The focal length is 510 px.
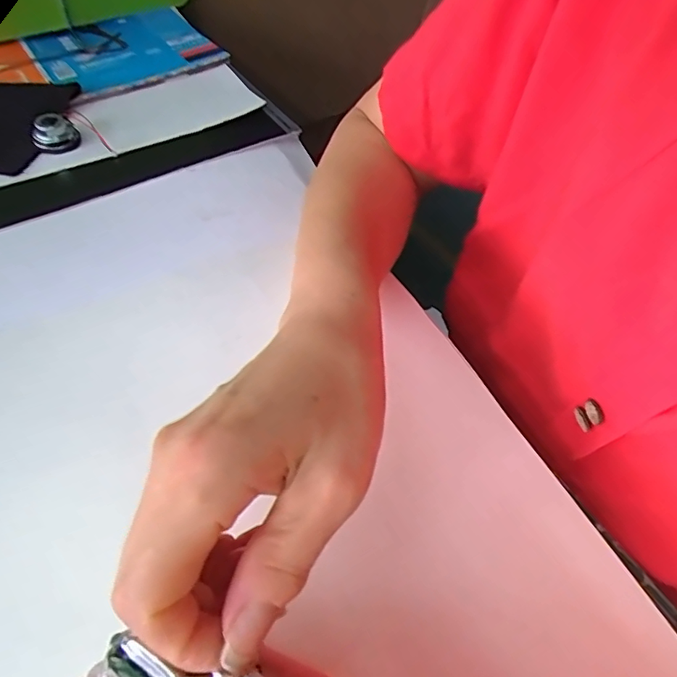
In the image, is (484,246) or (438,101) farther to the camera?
(484,246)

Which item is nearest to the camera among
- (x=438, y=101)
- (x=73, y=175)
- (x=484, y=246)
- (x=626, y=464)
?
(x=626, y=464)

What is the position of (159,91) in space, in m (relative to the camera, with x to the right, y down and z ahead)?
(-0.178, -0.245, 0.511)

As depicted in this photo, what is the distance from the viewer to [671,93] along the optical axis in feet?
0.623

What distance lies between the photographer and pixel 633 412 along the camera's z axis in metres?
0.223

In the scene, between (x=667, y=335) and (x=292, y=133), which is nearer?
(x=667, y=335)

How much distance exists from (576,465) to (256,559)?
0.618ft

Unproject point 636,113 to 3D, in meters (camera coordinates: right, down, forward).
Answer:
(0.117, -0.089, 0.202)

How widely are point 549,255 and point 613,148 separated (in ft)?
0.190

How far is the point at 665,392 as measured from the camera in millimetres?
206

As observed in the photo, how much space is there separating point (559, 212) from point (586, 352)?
69mm

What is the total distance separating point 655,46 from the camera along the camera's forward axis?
0.628 feet

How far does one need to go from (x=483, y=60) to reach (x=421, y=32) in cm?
5.1

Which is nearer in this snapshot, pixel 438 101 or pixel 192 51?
pixel 438 101

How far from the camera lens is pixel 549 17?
225mm

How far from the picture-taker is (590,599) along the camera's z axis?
23.2cm

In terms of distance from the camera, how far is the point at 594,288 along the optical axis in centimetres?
23.3

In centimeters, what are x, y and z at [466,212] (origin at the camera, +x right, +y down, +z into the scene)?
(13.2, -13.0, 52.8)

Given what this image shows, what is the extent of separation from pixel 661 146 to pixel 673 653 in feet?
0.682

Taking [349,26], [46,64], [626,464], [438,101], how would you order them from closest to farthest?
[626,464] → [438,101] → [46,64] → [349,26]

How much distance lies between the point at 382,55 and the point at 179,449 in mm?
835

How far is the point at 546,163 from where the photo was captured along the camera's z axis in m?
0.254

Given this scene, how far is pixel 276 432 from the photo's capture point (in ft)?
0.504
